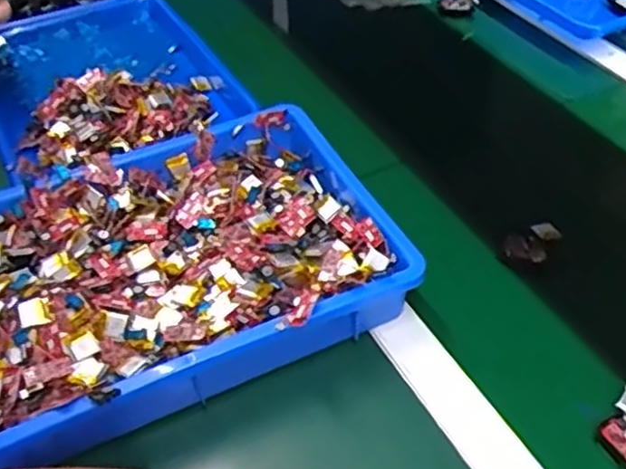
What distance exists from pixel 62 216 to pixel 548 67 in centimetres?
57.9

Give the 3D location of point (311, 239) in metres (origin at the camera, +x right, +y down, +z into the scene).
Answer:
(-0.001, 0.004, 0.547)

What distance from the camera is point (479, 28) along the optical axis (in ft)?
2.895

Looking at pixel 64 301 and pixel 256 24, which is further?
pixel 256 24

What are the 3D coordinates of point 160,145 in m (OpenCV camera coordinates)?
(-0.133, -0.078, 0.619)

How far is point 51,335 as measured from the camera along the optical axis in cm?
48.6

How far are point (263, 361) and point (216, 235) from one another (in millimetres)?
116

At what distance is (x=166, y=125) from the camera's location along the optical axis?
2.231 ft

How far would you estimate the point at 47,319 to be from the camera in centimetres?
49.6

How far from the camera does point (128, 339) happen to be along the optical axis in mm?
488

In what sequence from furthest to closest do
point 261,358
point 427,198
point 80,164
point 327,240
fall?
point 427,198, point 80,164, point 327,240, point 261,358

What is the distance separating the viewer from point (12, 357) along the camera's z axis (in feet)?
1.582

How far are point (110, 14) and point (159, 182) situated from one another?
14.05 inches

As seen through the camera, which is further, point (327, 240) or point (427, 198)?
point (427, 198)

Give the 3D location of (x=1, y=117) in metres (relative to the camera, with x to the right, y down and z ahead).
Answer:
(-0.342, -0.129, 0.785)

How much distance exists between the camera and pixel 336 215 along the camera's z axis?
55.8 centimetres

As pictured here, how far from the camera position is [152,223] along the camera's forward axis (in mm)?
571

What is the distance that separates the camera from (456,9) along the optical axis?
0.887 meters

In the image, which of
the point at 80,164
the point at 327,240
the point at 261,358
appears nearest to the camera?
the point at 261,358

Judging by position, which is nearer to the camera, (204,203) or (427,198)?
(204,203)

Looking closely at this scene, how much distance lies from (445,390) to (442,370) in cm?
1.6

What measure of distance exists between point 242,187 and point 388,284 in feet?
0.551

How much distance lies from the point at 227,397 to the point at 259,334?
7.2 cm
